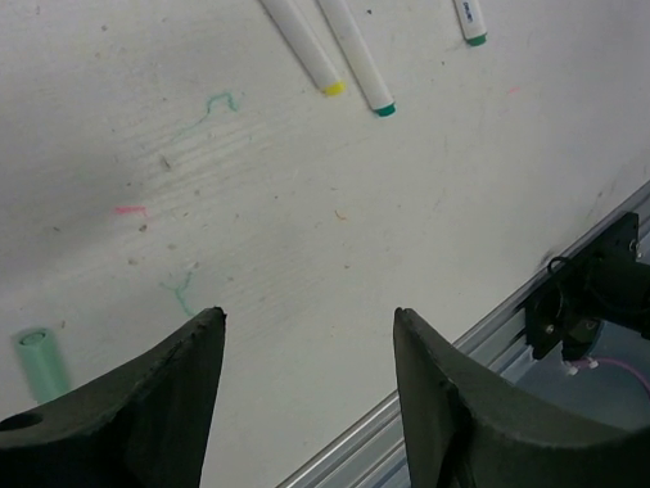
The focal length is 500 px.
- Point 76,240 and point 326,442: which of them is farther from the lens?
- point 326,442
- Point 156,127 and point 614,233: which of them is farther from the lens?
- point 614,233
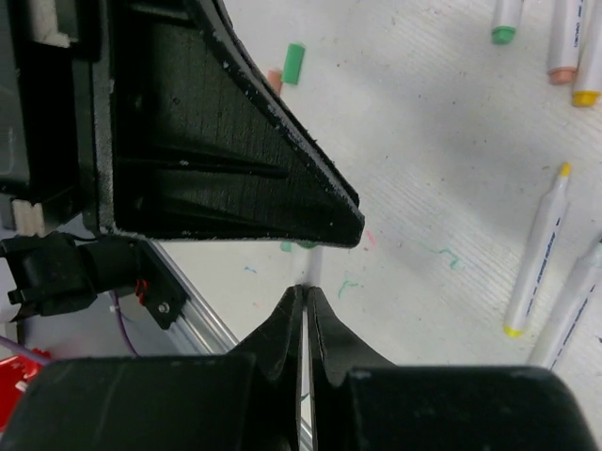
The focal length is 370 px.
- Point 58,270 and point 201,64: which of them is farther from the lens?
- point 58,270
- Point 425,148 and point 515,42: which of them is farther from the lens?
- point 425,148
